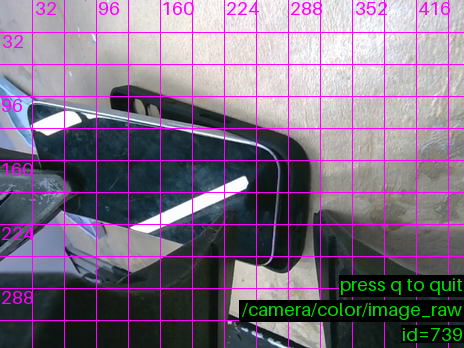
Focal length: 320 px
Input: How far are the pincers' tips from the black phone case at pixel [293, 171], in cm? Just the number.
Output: 2.5
